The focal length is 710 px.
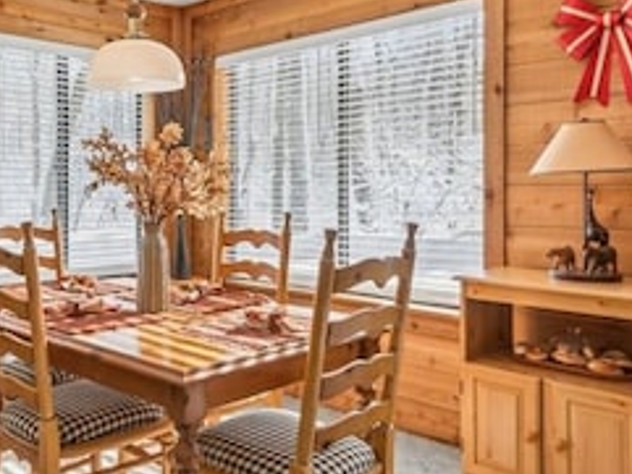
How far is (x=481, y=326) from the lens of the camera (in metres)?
3.13

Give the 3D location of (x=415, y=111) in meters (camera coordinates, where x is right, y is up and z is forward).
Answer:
(0.49, 0.68, 3.88)

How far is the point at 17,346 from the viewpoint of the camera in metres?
2.12

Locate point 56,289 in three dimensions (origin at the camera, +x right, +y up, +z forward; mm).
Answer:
(-1102, -220, 2875)

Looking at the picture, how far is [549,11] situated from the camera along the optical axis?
10.9 feet

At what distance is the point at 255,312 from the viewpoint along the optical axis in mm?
2465

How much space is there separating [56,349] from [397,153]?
7.69 feet

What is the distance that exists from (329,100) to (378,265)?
8.13 ft

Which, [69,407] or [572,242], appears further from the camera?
[572,242]

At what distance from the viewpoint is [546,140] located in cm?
336

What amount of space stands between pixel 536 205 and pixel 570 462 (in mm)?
1114

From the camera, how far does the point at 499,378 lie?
295cm

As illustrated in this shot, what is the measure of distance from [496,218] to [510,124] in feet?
1.44

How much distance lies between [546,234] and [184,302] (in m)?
1.65

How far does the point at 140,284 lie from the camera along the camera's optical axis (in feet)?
8.35

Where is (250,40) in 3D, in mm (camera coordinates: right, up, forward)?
(-451, 1291, 4564)

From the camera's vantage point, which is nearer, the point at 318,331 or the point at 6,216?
the point at 318,331

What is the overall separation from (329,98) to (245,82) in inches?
29.2

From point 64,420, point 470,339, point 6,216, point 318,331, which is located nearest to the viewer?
point 318,331

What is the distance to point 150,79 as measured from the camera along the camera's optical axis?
2477 mm

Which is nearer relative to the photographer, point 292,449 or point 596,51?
point 292,449

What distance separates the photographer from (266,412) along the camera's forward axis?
2255 mm

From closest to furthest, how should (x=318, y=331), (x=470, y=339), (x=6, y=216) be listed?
(x=318, y=331)
(x=470, y=339)
(x=6, y=216)
